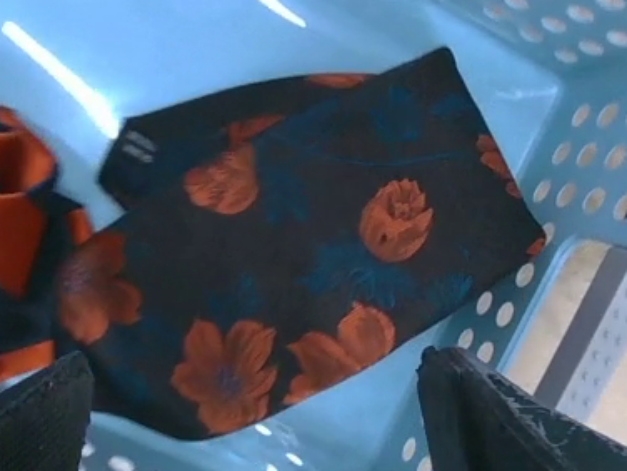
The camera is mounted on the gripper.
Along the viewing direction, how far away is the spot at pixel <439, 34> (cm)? Approximately 26.1 cm
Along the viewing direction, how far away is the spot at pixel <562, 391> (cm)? Approximately 19.8 cm
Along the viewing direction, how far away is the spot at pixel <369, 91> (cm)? Approximately 20.9 cm
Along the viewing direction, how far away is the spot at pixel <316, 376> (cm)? Approximately 20.8 cm
